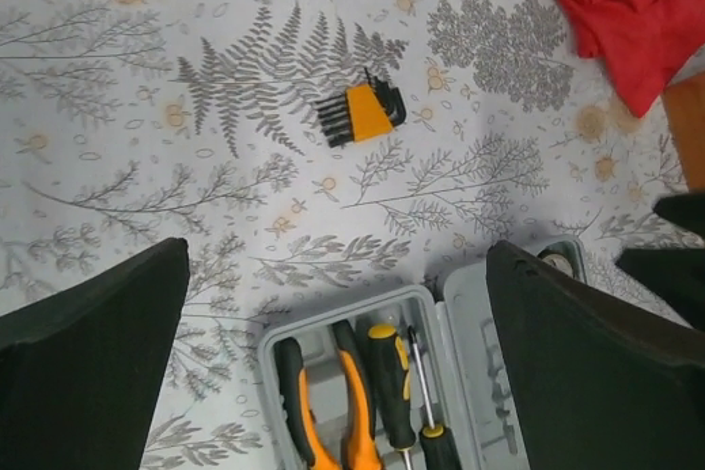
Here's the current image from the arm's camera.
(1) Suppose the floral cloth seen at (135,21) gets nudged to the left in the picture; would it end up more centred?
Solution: no
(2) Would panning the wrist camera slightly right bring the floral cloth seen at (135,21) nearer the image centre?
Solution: no
